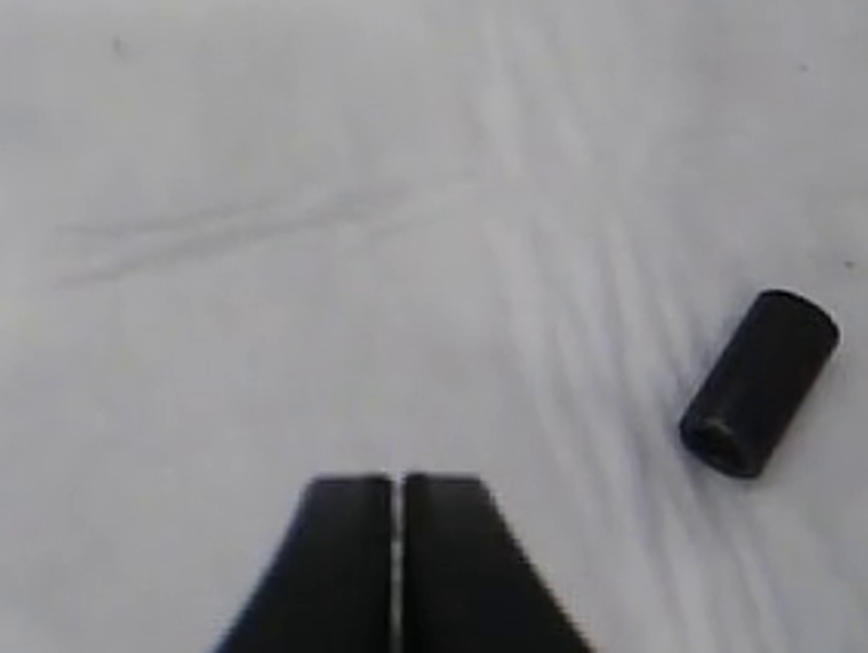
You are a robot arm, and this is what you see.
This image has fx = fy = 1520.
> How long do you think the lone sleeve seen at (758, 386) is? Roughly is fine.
0.04 meters.
